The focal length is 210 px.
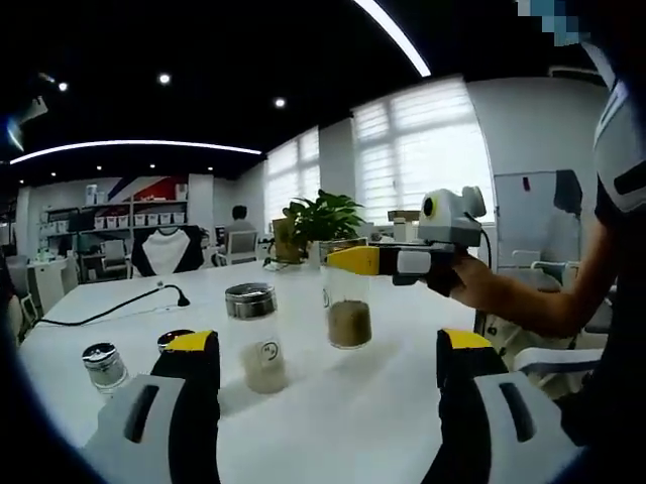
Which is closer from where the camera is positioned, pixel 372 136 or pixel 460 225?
pixel 460 225

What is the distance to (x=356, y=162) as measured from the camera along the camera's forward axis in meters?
2.698

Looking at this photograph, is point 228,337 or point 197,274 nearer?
point 228,337

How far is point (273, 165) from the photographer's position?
4072 millimetres

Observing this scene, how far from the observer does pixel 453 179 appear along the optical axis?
6.243ft

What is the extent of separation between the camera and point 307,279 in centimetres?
76.0

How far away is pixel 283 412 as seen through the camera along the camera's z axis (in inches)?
6.15

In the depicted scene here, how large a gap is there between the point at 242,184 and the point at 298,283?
505.3 centimetres

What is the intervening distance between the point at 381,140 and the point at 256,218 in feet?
10.531

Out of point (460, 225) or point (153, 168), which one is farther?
point (153, 168)

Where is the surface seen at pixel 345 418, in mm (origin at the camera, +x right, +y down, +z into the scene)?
(15, 170, 148)

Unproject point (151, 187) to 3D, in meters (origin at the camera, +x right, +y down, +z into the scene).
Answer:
(-4.124, -1.235, 3.513)

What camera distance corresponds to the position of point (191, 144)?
280.5 cm

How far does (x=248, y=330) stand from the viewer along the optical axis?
0.181 meters

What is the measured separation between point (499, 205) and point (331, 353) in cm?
189.9

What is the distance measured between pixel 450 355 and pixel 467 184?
229.5cm

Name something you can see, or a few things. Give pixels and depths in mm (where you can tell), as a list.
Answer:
- potted plant (321, 219): 912 mm
- white bench (384, 403): 164 mm
- small shaker (104, 365)

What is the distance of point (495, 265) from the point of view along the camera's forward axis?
155.4 cm
